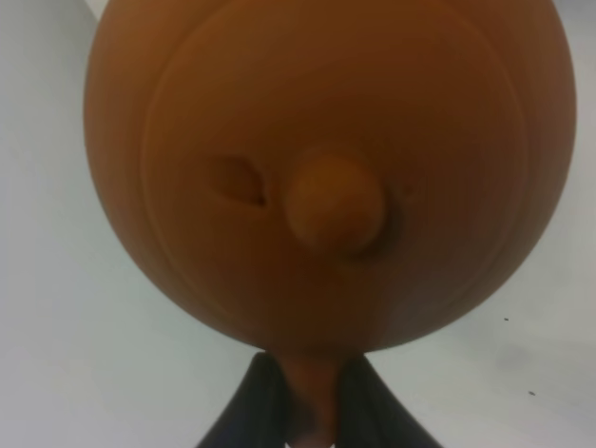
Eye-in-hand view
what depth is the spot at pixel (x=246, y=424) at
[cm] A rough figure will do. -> The camera is 9 cm from the spot at pixel (x=246, y=424).
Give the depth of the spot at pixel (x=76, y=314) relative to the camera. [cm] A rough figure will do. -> Close to 33 cm.
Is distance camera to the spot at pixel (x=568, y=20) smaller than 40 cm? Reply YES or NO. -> YES
